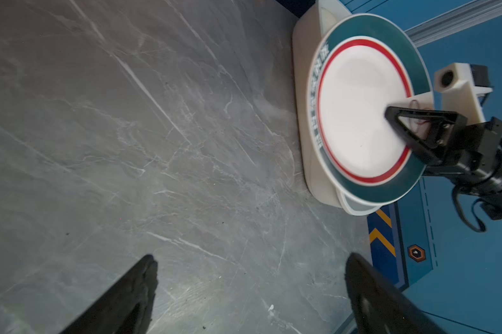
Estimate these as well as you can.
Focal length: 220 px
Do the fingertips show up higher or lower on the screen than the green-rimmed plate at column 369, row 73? lower
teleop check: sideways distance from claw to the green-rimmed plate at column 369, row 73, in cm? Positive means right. +14.6
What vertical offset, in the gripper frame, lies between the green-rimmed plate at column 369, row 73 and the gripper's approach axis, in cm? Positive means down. -4.2
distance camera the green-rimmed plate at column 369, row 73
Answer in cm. 26.1
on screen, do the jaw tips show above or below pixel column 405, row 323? above
